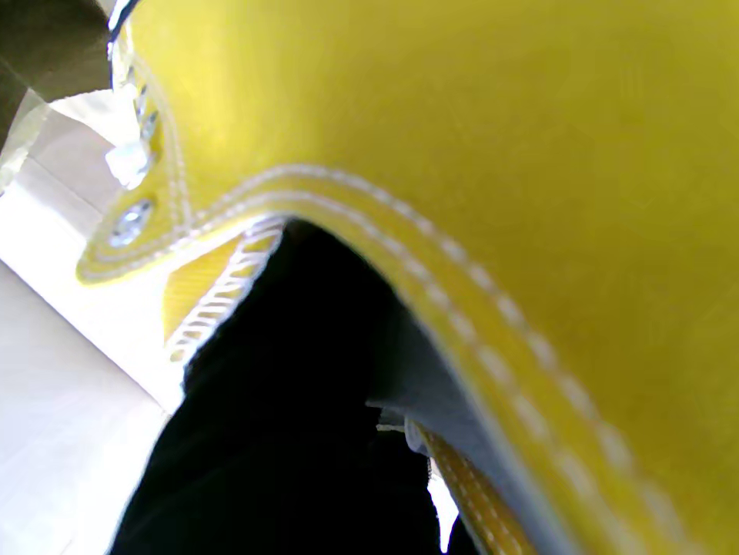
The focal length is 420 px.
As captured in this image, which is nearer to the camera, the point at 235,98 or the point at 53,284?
the point at 235,98

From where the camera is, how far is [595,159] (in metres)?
0.06

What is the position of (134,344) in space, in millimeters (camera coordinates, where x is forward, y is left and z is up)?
(337, 193, -55)

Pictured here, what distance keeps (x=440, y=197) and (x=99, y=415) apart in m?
0.37

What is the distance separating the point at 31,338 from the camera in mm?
338

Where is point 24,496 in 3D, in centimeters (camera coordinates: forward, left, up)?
(29.6, 25.6, -16.1)

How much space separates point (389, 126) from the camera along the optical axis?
0.06 meters

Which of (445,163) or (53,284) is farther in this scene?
(53,284)

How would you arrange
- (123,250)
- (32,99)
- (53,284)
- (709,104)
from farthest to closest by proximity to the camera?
1. (53,284)
2. (32,99)
3. (123,250)
4. (709,104)

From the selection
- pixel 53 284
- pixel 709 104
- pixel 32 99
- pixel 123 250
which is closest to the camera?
pixel 709 104

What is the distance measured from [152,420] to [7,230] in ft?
0.72

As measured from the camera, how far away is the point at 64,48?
0.20 meters

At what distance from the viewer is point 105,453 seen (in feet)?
1.05

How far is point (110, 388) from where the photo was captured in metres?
0.34

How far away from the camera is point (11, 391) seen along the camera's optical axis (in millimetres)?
319

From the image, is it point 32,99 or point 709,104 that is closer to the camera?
point 709,104

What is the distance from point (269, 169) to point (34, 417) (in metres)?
0.37

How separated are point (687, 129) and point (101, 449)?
1.303 feet

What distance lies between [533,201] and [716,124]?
0.02 metres

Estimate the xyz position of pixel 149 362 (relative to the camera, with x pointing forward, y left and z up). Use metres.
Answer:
(0.335, 0.180, -0.069)

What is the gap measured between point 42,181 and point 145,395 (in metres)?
0.23

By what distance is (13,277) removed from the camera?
359 millimetres

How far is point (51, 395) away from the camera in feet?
1.07
